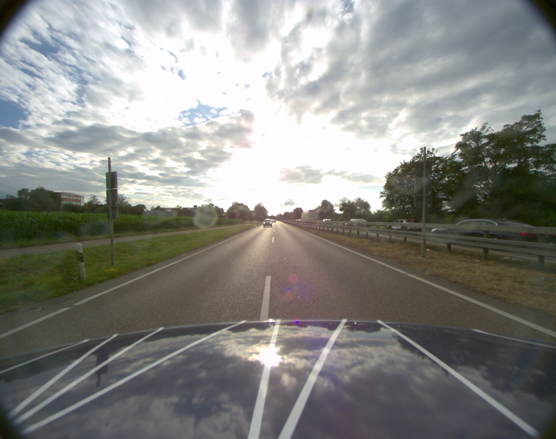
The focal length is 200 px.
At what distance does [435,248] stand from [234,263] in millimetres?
9639

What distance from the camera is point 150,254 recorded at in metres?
10.8

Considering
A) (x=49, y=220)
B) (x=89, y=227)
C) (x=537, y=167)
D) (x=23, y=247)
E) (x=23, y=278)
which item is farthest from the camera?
(x=537, y=167)

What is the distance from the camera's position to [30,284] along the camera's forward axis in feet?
19.5

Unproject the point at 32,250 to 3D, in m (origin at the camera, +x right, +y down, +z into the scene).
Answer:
(-12.57, 1.48, 9.97)

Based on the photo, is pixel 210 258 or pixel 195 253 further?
pixel 195 253

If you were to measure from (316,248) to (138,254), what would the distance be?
32.6 feet

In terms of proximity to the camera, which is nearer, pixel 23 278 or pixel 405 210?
pixel 23 278

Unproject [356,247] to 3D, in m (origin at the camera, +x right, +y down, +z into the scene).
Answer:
(4.08, 1.36, 10.30)

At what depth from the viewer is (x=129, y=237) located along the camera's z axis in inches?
663

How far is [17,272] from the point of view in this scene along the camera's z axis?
6.37 meters

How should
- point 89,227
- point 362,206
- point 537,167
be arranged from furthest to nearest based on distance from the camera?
point 362,206, point 537,167, point 89,227

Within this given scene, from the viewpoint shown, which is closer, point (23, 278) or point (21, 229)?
point (23, 278)

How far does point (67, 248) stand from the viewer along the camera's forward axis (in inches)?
424

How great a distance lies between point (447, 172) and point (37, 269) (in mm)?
31272

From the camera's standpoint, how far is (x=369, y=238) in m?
14.9

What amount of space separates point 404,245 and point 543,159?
1634 centimetres

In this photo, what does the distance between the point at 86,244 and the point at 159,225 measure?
10579 millimetres

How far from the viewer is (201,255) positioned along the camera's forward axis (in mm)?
9399

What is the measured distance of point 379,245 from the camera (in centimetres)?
1114

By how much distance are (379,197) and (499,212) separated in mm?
16938

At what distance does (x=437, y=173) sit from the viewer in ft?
81.0

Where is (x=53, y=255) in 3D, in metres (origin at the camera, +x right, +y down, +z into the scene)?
(-9.66, 1.45, 8.38)
